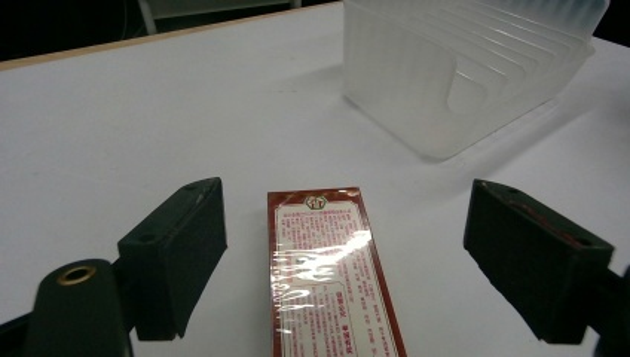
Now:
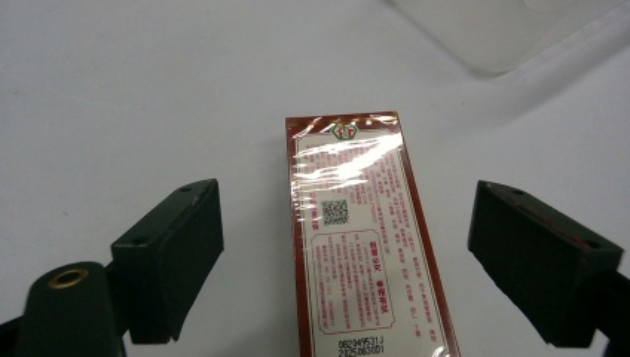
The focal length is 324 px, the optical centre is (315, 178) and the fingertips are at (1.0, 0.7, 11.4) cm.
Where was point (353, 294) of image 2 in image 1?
[321, 337]
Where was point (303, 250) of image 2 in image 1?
[279, 300]
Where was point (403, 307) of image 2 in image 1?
[365, 348]
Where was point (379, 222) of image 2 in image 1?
[344, 275]
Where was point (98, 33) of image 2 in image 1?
[114, 127]
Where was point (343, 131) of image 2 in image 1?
[315, 202]
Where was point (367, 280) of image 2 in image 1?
[334, 325]
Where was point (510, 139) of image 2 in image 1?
[457, 210]
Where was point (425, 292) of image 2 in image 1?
[384, 334]
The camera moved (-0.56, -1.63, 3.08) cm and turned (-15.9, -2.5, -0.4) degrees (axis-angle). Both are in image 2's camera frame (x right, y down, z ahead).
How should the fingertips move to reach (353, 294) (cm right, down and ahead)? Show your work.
Match in image 1: (321, 337)
Lens distortion: small
Corrected for the turn = (321, 337) rotated by (15.9, 2.5, 0.4) degrees = (333, 237)
Parallax in y = 237 − 294 = -57 px
Pixels from centre = 237 − 178 = 59 px
Depth = (focal length × move down − pixels from centre × move ahead) ÷ parallax = (324 × (-1.63) − 59 × 3.08) ÷ (-57) = (-528.12 − 181.72) ÷ (-57) = -709.84 ÷ (-57) = 12.5 cm
Right of the camera = (x − centre x) × depth ÷ focal length = (353 − 315) × 12.5 ÷ 324 = 1.5 cm
Down from the camera = (y − centre y) × depth ÷ focal length = (294 − 178) × 12.5 ÷ 324 = 4.5 cm
From the fingertips = (right, down, depth) − fingertips = (1.5, 4.5, 12.5) − (1.0, 0.7, 11.4) = (0.5, 3.8, 1.1) cm
Between the fingers? no
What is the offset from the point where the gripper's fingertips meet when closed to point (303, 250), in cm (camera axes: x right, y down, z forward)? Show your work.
Match in image 1: (279, 300)
Lens distortion: small
Corrected for the turn = (279, 300) rotated by (15.9, 2.5, 0.4) degrees = (295, 204)
Parallax in y = 204 − 250 = -46 px
Pixels from centre = 204 − 178 = 26 px
Depth = (focal length × move down − pixels from centre × move ahead) ÷ parallax = (324 × (-1.63) − 26 × 3.08) ÷ (-46) = (-528.12 − 80.08) ÷ (-46) = -608.2 ÷ (-46) = 13.2 cm
Right of the camera = (x − centre x) × depth ÷ focal length = (303 − 315) × 13.2 ÷ 324 = -0.5 cm
Down from the camera = (y − centre y) × depth ÷ focal length = (250 − 178) × 13.2 ÷ 324 = 2.9 cm
From the fingertips = (right, down, depth) − fingertips = (-0.5, 2.9, 13.2) − (1.0, 0.7, 11.4) = (-1.5, 2.2, 1.8) cm
Between the fingers? no
